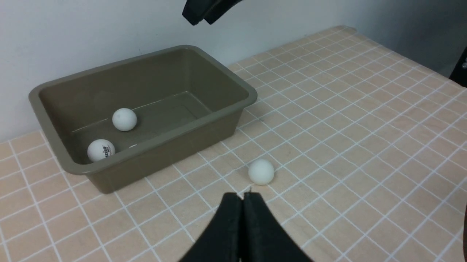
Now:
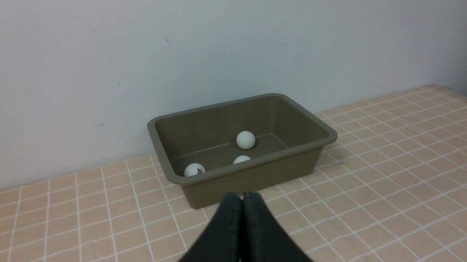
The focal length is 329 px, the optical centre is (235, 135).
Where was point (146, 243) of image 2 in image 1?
[50, 245]
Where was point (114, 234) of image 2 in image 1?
[6, 240]
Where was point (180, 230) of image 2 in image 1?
[91, 223]
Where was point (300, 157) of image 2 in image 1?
[221, 123]
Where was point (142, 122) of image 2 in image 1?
[24, 91]
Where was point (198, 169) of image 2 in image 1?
[105, 147]
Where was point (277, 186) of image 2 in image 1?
[198, 154]
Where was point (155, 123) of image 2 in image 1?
[39, 93]
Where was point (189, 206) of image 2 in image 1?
[99, 192]
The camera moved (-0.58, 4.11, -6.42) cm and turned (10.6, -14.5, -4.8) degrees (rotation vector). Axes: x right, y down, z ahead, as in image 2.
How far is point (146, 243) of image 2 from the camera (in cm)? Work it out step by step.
Same point in image 1: (50, 245)
Lens distortion: small
With the camera's turn undone = (50, 245) rotated by (-10.6, 14.5, 4.8) degrees = (128, 289)
Shift in y = 289 - 243 = 46 px
Pixels from centre = 289 - 135 = 154 px
Depth = (focal length × move down - pixels from centre × move ahead) / shift = (329 × 4.11 - 154 × (-6.42)) / 46 = (1352.19 - (-988.68)) / 46 = 2340.87 / 46 = 50.9 cm
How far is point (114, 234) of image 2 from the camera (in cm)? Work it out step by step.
Same point in image 1: (6, 240)
Lens distortion: small
With the camera's turn undone = (6, 240) rotated by (-10.6, 14.5, 4.8) degrees = (93, 277)
Shift in y = 277 - 234 = 43 px
Pixels from centre = 277 - 135 = 142 px
Depth = (focal length × move down - pixels from centre × move ahead) / shift = (329 × 4.11 - 142 × (-6.42)) / 43 = (1352.19 - (-911.64)) / 43 = 2263.83 / 43 = 52.6 cm
